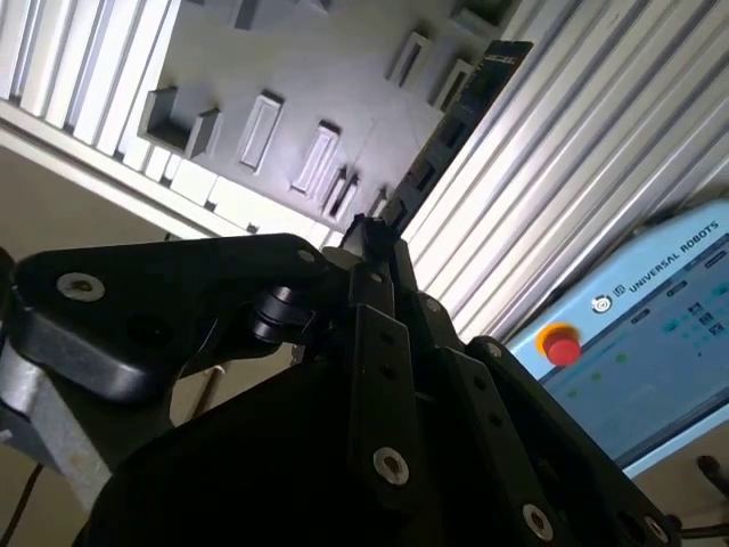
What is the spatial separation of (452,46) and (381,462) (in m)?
0.32

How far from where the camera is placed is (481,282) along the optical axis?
41.0 cm

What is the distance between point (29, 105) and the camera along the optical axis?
1.118 feet

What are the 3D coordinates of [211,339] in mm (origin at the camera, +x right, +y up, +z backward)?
(-32, -14, -94)

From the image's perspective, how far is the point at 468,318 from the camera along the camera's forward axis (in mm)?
425

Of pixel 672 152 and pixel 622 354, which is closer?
pixel 672 152

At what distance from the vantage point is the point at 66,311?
66 millimetres

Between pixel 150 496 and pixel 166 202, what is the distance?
363mm

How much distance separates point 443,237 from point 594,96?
156 mm

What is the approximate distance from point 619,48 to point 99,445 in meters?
0.39

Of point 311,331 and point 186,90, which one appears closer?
point 311,331

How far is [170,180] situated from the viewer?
369mm

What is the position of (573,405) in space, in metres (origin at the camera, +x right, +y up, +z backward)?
(0.203, -0.128, -0.433)

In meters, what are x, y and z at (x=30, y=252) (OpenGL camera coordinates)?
(-0.297, 0.018, -0.398)

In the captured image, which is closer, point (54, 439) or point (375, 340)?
point (54, 439)

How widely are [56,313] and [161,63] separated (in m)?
0.33

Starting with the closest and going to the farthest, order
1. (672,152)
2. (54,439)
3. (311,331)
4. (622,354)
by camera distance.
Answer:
(54,439) < (311,331) < (672,152) < (622,354)

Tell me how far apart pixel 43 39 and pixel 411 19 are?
10.38 inches

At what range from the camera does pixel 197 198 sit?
373 millimetres

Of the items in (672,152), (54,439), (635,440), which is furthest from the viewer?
(635,440)

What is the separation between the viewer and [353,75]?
326mm

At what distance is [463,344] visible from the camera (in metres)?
0.12

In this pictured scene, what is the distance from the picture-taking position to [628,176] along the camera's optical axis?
0.36 metres
